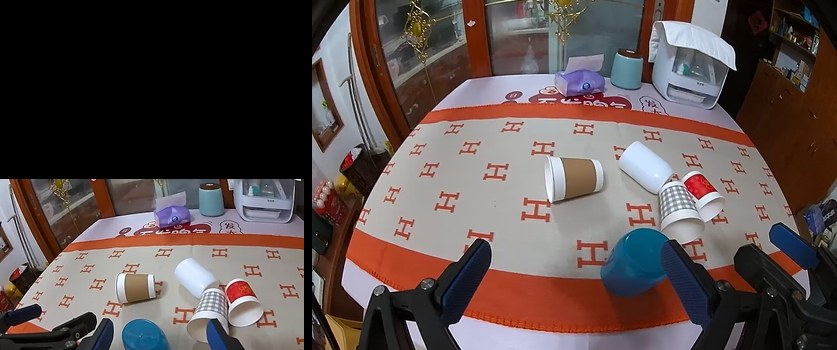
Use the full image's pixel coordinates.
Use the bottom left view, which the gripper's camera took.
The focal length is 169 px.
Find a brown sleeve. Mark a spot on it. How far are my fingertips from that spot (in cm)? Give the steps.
Where the fingertips would meet: pixel (161, 322), depth ≈ 12.9 cm
Brown sleeve: pixel (135, 287), depth ≈ 36.1 cm
Forward = object depth - fingertip depth = 36.1 - 12.9 = 23.2 cm
Right of the fingertips ≈ -5.4 cm
Down from the fingertips ≈ -1.3 cm
Distance = sqrt(forward^2 + right^2 + down^2) = sqrt(23.2^2 + (-5.4)^2 + (-1.3)^2) = 23.9 cm
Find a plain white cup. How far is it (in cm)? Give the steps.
Pixel: (196, 278)
Edge pixels: (185, 288), (205, 268)
Size in pixels = sqrt((205 - 185)^2 + (288 - 268)^2) = 28 px
Physical size ≈ 6.1 cm
Distance from the camera = focal length * physical size / size in pixels = 169 * 6.1 / 28 = 36.8 cm
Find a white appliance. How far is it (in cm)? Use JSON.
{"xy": [264, 197], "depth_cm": 49.8}
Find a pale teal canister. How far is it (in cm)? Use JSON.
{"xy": [211, 200], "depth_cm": 62.5}
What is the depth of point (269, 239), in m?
0.483
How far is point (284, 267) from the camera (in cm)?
37.8
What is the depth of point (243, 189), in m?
0.515
